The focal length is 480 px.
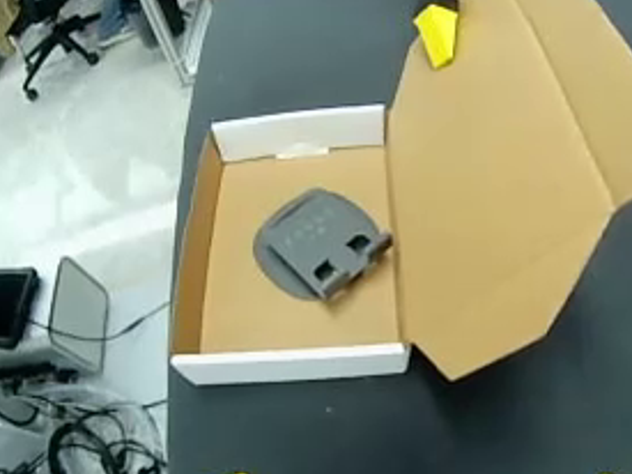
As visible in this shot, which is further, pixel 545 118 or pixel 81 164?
pixel 81 164

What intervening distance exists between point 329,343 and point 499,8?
235mm

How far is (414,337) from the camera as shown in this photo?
0.272 meters

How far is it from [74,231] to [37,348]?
0.646 metres

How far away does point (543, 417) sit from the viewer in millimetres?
256

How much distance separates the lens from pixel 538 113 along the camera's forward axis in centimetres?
20.3

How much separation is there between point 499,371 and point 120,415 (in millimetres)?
975

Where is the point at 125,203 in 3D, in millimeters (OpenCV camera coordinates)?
(-628, -121, 1500)

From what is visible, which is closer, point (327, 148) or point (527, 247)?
point (527, 247)

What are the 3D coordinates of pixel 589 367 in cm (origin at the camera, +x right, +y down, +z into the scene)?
(17.3, 8.1, 26.5)

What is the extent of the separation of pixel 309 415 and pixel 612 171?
0.226m

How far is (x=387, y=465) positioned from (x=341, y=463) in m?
0.028

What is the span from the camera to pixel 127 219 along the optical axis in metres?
1.457

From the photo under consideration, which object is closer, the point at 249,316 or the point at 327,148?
the point at 249,316

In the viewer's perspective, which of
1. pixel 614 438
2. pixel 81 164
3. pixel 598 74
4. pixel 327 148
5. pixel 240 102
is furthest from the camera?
pixel 81 164

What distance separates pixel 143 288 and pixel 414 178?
3.401 feet

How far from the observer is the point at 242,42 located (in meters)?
0.535

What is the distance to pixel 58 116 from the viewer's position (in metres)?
1.984

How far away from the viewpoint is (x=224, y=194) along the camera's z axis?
0.399 meters

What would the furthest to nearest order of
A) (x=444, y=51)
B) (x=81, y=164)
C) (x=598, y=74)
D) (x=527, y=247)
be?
(x=81, y=164)
(x=444, y=51)
(x=527, y=247)
(x=598, y=74)

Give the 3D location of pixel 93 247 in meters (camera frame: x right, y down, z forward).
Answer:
(-0.716, 0.013, 1.432)

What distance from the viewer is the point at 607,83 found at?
0.525 ft

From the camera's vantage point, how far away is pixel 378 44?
18.96 inches
